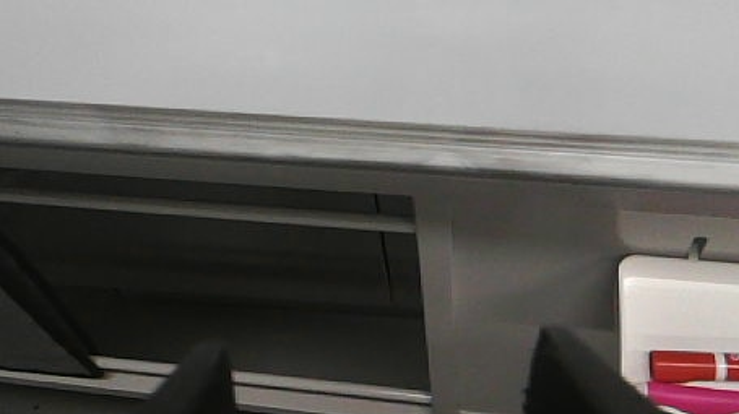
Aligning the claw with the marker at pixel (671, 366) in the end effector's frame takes 152 millimeters to the right and 165 millimeters down.
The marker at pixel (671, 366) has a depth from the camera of 413 millimeters.
